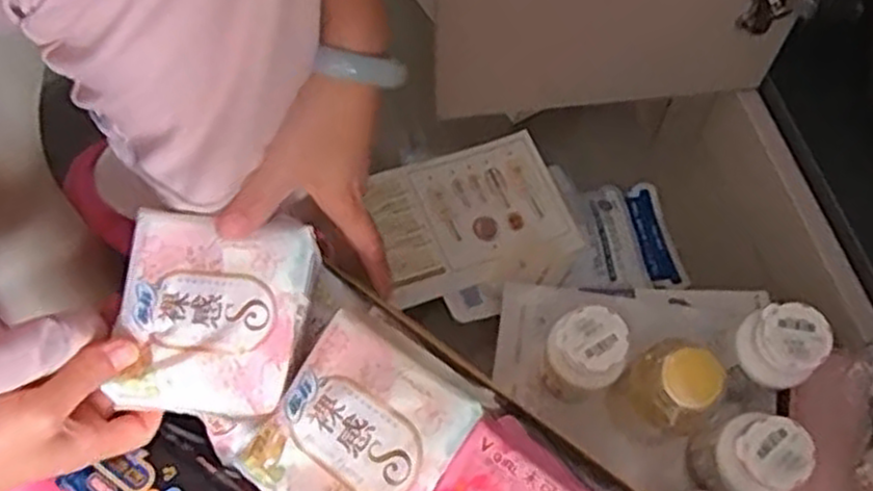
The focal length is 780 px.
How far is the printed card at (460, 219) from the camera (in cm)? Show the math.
Endpoints: (392, 297), (584, 240)
True span ≈ 17.3 cm
Span in the image = √((584 - 392)² + (297 - 240)²) = 200 px
Distance = focal length · true span / span in the image = 780 · 17.3 / 200 = 67.5 cm
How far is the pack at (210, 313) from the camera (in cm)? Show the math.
Endpoints: (119, 313), (307, 313)
True span ≈ 10.2 cm
Span in the image = 307 - 119 = 188 px
Distance = focal length · true span / span in the image = 780 · 10.2 / 188 = 42.3 cm
